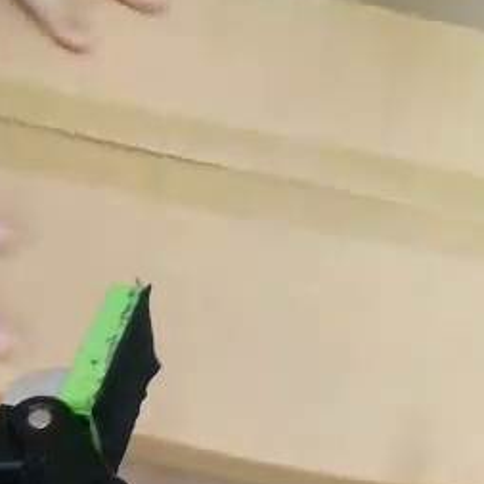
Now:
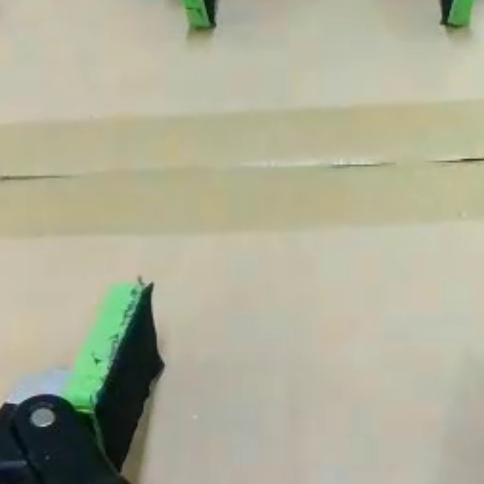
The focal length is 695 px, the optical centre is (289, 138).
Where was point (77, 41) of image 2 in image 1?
[229, 56]
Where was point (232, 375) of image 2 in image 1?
[314, 331]
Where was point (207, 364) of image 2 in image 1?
[301, 321]
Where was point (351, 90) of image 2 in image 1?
[413, 156]
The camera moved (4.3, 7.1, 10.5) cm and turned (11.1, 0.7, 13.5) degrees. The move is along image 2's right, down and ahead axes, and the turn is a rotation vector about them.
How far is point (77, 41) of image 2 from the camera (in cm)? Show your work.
In image 1: (229, 56)
Lens distortion: too large to triangulate
Depth by eye ≈ 24.7 cm
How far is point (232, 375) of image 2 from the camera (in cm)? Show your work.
In image 1: (314, 331)
Lens distortion: too large to triangulate
Depth by eye ≈ 14.4 cm
